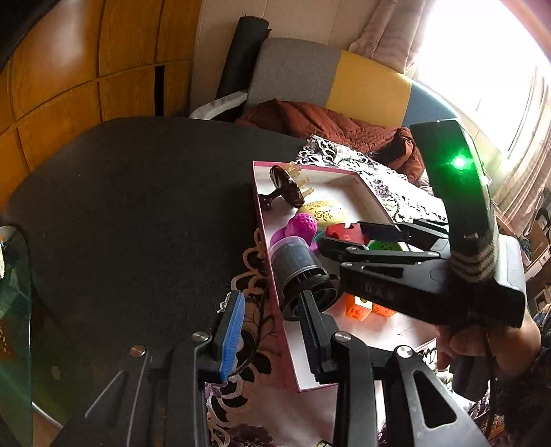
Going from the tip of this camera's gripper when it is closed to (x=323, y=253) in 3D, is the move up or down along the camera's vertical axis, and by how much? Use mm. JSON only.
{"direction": "up", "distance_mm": 23}

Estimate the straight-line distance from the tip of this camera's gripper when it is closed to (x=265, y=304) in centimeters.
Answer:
7.0

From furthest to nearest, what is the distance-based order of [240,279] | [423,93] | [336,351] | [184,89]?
[184,89] > [423,93] > [240,279] > [336,351]

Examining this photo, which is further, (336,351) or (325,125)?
(325,125)

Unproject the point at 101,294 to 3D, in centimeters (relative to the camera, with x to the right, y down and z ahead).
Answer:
(-17.7, 5.6, 16.4)

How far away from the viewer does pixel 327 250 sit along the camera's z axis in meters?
0.18

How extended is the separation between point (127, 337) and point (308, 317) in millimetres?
166

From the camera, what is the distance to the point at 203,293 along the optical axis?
192mm

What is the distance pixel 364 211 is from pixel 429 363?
248mm

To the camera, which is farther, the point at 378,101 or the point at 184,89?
the point at 184,89

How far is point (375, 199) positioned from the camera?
30.2cm

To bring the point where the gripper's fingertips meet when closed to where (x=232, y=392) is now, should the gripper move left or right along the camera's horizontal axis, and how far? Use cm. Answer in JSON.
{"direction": "left", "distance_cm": 3.1}

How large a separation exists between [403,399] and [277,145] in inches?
18.36

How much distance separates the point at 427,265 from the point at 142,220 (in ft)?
0.96

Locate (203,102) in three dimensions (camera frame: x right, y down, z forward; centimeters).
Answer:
(-45.3, -93.0, 116.1)

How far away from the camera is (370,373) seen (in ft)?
0.17

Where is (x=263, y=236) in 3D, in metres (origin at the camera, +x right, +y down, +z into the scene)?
(-0.007, -0.004, 0.213)

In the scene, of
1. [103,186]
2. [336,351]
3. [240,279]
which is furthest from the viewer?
[103,186]

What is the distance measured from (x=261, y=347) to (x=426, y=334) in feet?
0.65

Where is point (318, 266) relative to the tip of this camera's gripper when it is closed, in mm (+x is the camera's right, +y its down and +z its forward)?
(40, -13, 42)

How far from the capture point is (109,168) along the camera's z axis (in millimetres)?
299

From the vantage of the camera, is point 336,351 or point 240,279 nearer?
point 336,351

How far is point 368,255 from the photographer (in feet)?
0.44

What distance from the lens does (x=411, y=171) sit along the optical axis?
62.3 cm

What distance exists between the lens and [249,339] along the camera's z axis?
17.0 cm

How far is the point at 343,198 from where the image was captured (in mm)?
330

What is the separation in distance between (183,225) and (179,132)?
0.32m
